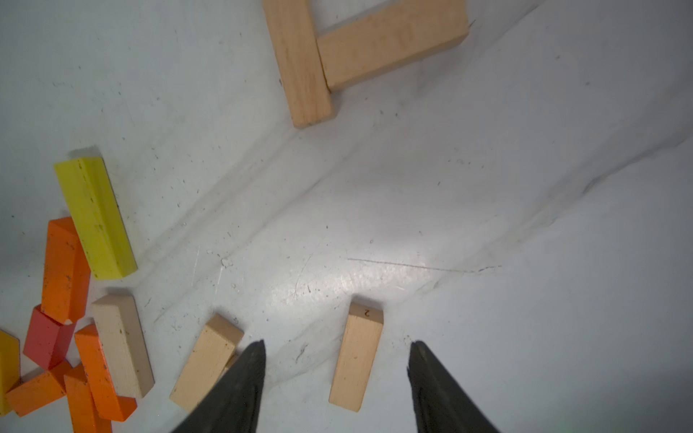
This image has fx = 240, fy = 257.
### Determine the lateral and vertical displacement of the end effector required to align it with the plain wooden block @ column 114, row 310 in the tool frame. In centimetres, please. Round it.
It's 18 centimetres left and 7 centimetres down in the gripper's frame.

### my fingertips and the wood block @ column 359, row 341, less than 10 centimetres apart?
Yes.

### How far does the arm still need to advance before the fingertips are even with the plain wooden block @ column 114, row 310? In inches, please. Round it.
About 3 inches.

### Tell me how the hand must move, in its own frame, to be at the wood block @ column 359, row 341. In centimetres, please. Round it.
In the end effector's own frame, reaching the wood block @ column 359, row 341 takes a move of 1 centimetre right, 6 centimetres down and 5 centimetres forward.

